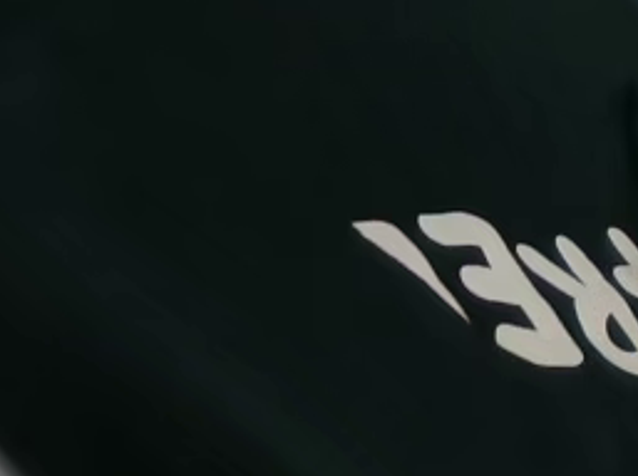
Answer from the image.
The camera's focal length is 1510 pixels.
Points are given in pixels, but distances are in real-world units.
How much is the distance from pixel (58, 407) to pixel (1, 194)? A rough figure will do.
6 cm.

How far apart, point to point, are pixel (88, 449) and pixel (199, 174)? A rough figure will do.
11 cm.

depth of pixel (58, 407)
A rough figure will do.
26 cm.

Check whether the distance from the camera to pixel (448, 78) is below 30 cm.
No.

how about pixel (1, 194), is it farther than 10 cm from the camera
Yes.

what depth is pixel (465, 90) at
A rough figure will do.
46 cm.

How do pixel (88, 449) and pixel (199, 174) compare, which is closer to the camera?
Pixel (88, 449).

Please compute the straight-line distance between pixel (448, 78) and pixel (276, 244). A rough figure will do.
13 cm.

